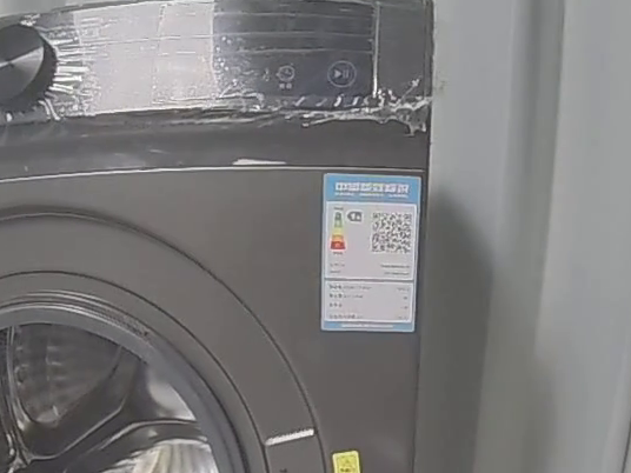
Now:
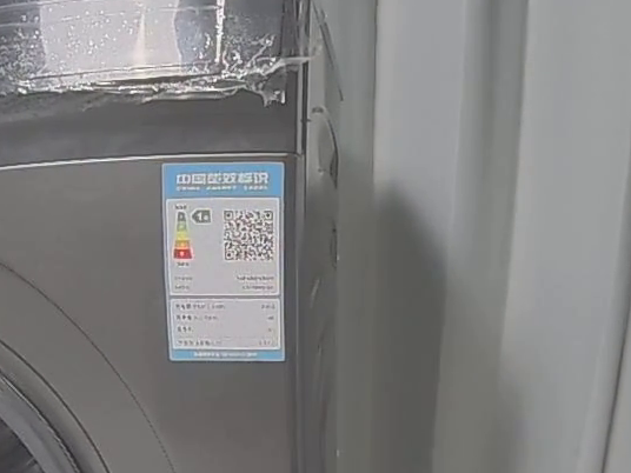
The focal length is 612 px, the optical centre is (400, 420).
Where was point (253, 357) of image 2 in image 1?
[390, 328]
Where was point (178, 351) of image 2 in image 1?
[328, 322]
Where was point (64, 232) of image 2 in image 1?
[236, 223]
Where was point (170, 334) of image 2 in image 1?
[322, 309]
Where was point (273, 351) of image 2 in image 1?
[406, 324]
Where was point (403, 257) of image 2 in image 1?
[452, 254]
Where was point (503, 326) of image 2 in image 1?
[538, 318]
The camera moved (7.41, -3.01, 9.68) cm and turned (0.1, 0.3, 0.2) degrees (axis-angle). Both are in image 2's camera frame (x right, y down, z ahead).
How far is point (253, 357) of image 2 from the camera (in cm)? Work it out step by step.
Match in image 1: (390, 328)
Lens distortion: small
With the camera's turn undone = (390, 328) rotated by (-0.1, -0.3, -0.2) degrees = (386, 329)
Shift in x = 386 − 253 = 133 px
Pixels from centre = 386 − 400 = -14 px
Depth = (focal length × move right − pixels from centre × move ahead) ÷ shift = (612 × 7.41 − (-14) × 9.68) ÷ 133 = (4534.92 − (-135.52)) ÷ 133 = 4670.44 ÷ 133 = 35.1 cm
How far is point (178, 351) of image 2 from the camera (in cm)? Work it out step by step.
Match in image 1: (328, 322)
Lens distortion: too large to triangulate
Depth by eye ≈ 34.4 cm
